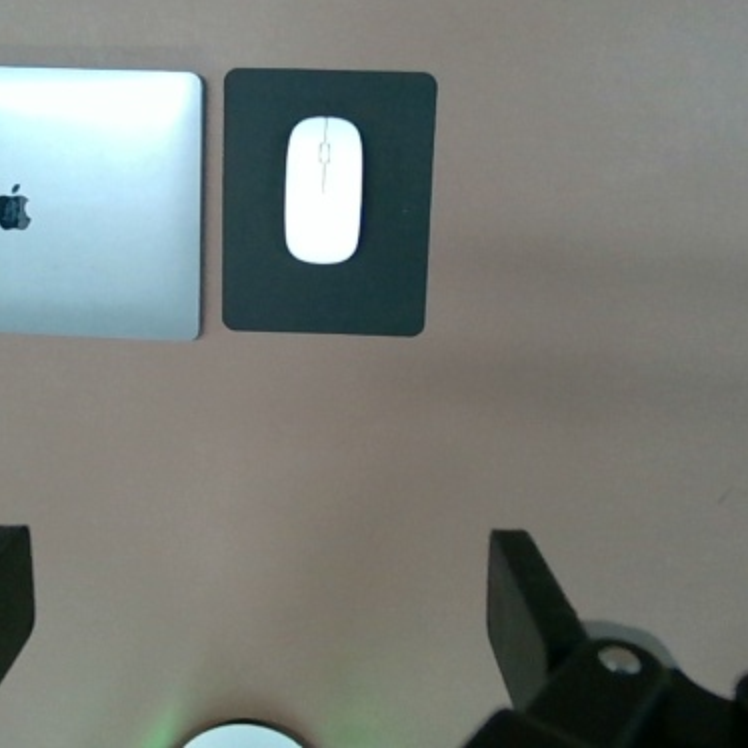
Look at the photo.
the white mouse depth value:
594 mm.
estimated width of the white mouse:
57 mm.
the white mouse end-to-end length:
112 mm.
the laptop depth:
611 mm.
